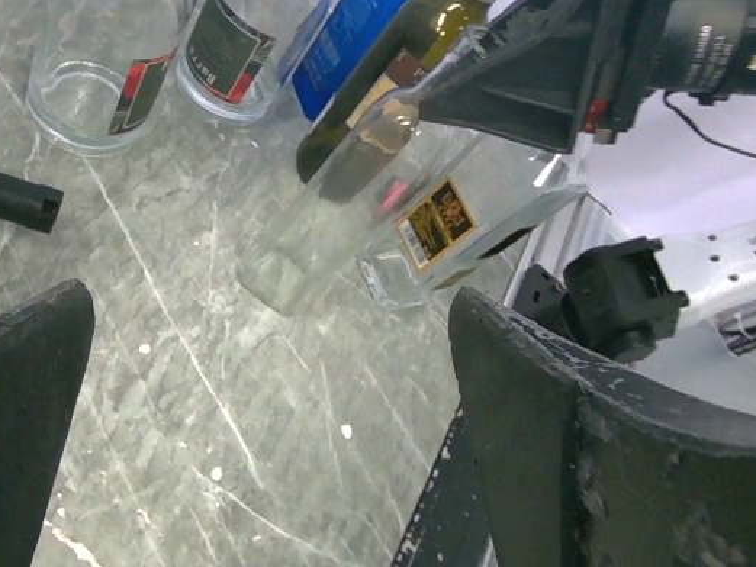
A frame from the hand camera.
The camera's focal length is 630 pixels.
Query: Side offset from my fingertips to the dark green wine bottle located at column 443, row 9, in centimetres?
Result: About 10.7 centimetres to the right.
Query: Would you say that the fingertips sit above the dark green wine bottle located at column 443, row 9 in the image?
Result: No.
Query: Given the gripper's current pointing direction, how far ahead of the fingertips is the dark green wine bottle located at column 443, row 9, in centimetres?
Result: 31.1 centimetres more.
